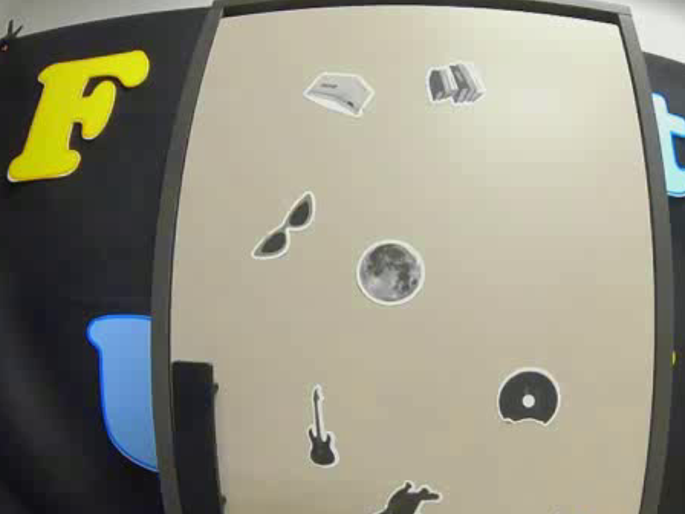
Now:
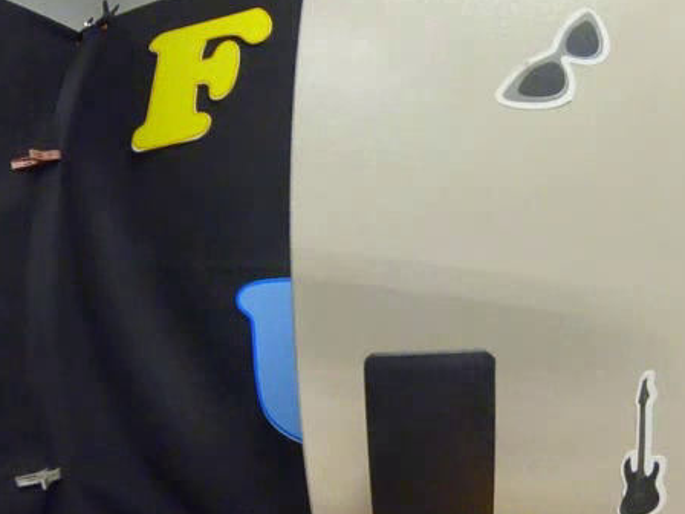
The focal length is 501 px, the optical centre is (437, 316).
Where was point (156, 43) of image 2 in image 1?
[45, 74]
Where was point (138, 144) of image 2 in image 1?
[13, 174]
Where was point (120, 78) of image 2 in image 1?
[6, 104]
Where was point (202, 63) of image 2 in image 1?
[81, 100]
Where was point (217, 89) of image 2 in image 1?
[90, 128]
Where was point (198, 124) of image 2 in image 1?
[68, 161]
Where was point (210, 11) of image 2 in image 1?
[98, 47]
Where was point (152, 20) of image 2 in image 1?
[47, 48]
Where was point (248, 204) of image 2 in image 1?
[97, 244]
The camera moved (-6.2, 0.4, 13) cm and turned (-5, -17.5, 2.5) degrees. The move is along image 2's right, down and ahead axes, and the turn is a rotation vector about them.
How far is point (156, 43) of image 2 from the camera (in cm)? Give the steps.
Match in image 1: (45, 74)
Lens distortion: too large to triangulate
Depth by eye ≈ 65.7 cm
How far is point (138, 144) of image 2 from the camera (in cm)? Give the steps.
Match in image 1: (13, 174)
Lens distortion: too large to triangulate
Depth by eye ≈ 65.5 cm
